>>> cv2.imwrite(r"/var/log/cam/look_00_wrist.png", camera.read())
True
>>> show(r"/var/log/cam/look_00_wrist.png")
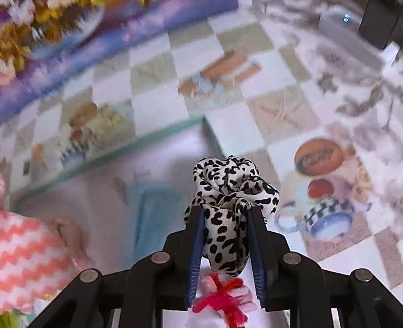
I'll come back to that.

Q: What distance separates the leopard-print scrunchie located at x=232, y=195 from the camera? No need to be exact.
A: 135 mm
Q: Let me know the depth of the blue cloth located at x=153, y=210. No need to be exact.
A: 233 mm
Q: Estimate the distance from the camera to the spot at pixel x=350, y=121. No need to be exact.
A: 217 mm
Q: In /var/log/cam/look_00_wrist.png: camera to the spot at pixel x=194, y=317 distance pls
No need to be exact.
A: 186 mm
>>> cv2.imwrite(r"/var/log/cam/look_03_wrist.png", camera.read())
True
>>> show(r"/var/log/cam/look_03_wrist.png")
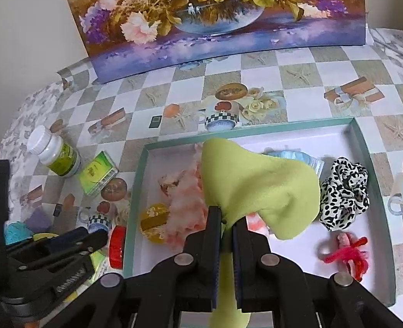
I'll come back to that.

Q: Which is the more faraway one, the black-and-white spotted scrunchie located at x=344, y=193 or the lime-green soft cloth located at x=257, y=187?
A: the black-and-white spotted scrunchie
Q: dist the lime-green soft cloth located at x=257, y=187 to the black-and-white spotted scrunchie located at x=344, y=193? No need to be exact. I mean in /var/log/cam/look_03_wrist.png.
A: 152 mm
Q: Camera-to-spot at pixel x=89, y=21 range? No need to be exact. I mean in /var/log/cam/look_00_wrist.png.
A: 291 mm
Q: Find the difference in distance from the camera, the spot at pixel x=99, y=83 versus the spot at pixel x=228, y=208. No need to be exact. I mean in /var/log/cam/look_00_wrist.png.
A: 195 mm
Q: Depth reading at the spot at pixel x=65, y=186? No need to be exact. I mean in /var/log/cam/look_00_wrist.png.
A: 266 mm
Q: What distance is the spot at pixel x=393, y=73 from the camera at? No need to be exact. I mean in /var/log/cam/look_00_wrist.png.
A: 221 mm
